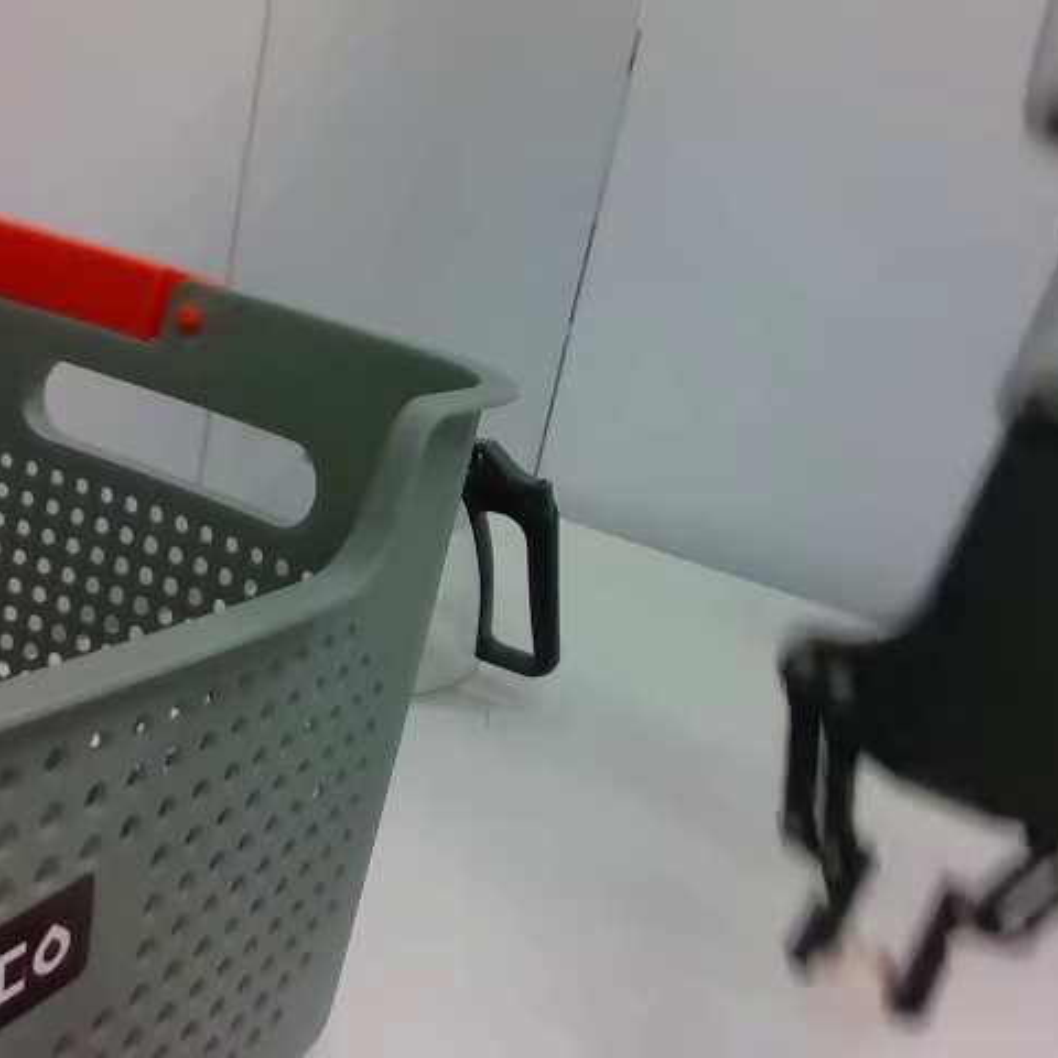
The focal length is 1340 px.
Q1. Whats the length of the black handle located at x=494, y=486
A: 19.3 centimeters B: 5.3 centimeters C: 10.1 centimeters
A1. C

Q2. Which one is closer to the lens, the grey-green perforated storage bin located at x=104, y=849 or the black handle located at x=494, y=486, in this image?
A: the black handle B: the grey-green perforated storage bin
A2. B

